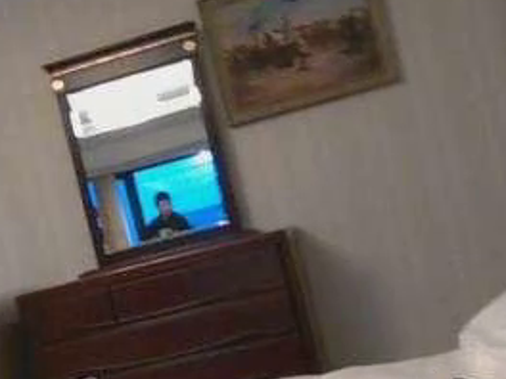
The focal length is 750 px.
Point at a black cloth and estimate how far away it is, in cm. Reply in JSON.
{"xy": [175, 221], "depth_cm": 347.6}
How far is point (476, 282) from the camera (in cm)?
331.1
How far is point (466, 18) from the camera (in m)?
3.300
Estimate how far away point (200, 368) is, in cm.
297.7
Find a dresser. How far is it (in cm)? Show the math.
Position in the image: (207, 316)
Endpoints: (28, 354), (305, 297)
Size in pixels = √((305 - 28)² + (354 - 297)²) = 283 px
True size ≈ 116.9 cm
Depth = focal length · true size / size in pixels = 750 · 116.9 / 283 = 309.8 cm
